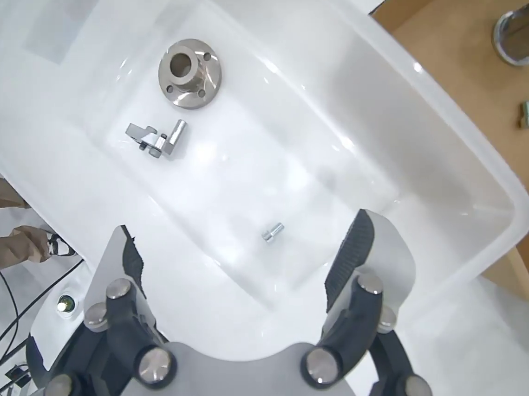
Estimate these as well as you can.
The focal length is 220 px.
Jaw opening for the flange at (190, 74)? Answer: Around 2.3 inches, I'd say.
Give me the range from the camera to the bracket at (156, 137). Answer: Estimated at 7.9 inches.
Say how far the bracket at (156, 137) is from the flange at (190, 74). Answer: Around 2.5 inches, point to point.
